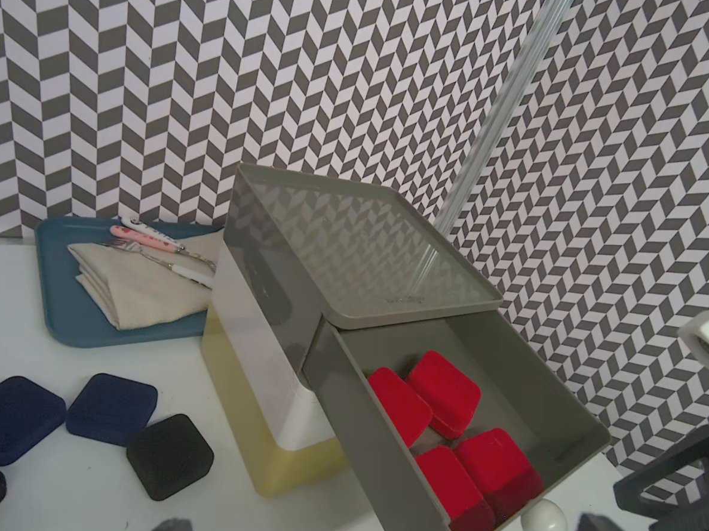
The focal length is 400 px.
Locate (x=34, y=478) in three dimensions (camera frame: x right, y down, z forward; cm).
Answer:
(-25.6, 16.1, 31.3)

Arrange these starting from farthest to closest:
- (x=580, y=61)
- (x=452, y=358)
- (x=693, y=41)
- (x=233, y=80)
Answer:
1. (x=580, y=61)
2. (x=693, y=41)
3. (x=233, y=80)
4. (x=452, y=358)

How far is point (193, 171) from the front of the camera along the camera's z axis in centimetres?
57.1

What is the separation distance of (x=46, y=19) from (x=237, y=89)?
193mm

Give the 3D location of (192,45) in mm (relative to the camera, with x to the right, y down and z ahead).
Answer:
(-184, -234, 488)

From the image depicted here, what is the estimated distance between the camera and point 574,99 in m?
0.70

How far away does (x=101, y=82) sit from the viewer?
1.530 ft

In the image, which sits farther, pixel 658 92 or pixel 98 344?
pixel 658 92

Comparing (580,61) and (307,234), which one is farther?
(580,61)

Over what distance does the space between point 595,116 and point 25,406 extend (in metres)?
0.83

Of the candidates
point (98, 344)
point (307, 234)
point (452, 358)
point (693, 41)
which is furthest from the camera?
point (693, 41)

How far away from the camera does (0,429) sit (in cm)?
32.1

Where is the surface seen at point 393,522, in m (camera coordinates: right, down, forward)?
(0.024, 0.143, 0.225)

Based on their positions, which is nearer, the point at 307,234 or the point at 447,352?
the point at 307,234

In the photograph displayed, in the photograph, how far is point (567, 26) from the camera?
71.1cm

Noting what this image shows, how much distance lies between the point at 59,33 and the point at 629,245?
0.79 metres

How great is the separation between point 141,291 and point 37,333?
0.340ft

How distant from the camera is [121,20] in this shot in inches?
17.56

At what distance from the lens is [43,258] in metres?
0.48

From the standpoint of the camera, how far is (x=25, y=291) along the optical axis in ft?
1.50

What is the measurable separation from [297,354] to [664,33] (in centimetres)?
69.6

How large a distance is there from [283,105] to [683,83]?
569 mm

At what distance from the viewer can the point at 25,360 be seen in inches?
15.33
